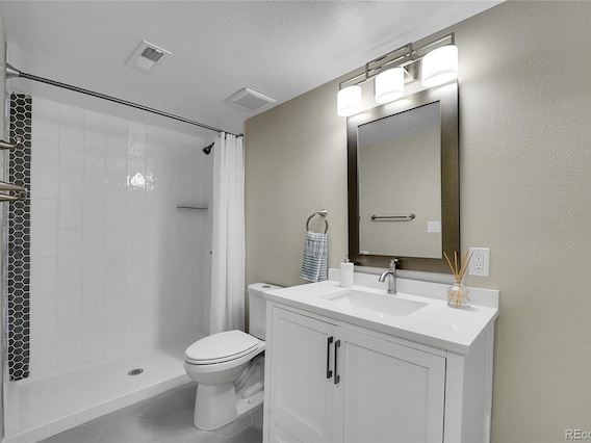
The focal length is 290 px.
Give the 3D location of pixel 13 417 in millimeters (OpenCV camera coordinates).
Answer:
(-1656, 1151, 1708)

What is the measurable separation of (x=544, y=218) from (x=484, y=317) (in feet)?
1.49

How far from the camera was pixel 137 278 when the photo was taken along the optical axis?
270 centimetres

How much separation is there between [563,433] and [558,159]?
3.38 feet

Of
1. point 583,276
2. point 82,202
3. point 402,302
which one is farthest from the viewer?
point 82,202

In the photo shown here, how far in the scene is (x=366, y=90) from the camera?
1716mm

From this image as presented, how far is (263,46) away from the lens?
1564 millimetres

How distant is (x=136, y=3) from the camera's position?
50.9 inches

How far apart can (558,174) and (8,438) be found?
2.91 meters

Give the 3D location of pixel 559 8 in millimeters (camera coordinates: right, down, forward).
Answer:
(1022, -824, 1096)

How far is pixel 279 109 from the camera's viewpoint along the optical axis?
7.39 ft

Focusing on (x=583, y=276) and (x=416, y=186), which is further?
(x=416, y=186)

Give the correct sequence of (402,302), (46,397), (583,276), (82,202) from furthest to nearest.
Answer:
(82,202)
(46,397)
(402,302)
(583,276)

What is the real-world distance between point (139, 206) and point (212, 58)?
5.38 ft

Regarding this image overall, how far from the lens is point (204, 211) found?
10.4 ft

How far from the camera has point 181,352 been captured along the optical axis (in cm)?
265

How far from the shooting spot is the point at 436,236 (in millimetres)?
1400

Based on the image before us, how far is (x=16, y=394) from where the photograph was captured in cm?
196

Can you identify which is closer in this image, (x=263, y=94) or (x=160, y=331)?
(x=263, y=94)

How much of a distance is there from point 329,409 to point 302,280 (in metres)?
0.96

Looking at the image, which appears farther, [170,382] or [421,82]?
[170,382]

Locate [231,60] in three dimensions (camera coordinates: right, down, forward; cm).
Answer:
(-38, -95, 170)

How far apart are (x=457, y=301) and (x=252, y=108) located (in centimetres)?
193
